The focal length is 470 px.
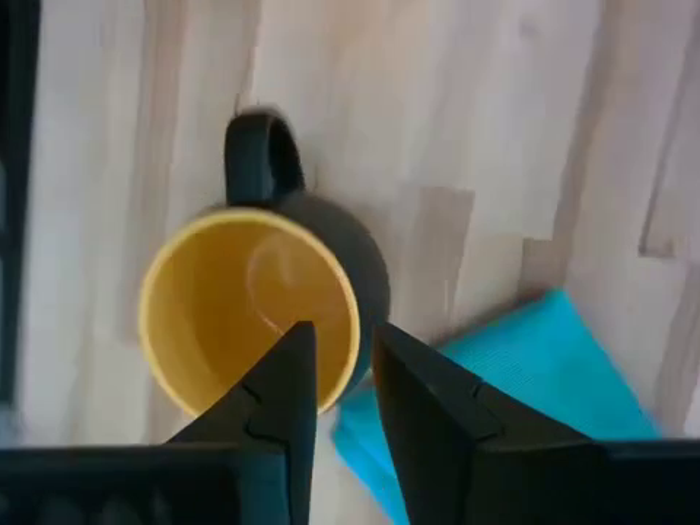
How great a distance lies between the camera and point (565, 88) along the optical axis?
259mm

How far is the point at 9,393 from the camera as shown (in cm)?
32.1

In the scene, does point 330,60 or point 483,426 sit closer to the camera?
point 483,426

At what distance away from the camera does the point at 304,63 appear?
27.2cm

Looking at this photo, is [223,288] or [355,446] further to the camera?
[355,446]

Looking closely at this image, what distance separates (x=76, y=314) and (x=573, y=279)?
1.015ft

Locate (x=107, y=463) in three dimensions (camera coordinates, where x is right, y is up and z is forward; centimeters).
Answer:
(-1.8, -1.4, 3.3)

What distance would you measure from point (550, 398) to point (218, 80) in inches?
10.15

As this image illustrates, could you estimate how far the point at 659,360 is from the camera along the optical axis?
0.269 m

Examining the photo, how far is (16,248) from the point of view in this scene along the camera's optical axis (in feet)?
1.000

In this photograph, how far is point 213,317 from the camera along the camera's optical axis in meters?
0.236

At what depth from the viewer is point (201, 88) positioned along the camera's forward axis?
0.279m

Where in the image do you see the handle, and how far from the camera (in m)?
[261,153], 0.198 m

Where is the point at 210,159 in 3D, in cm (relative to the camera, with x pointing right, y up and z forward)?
(-8.5, 6.3, 28.4)

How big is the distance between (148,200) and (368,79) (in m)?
0.153

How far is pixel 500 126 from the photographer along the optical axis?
0.265 m

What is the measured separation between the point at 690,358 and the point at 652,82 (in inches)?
5.76

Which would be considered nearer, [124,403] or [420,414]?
[420,414]
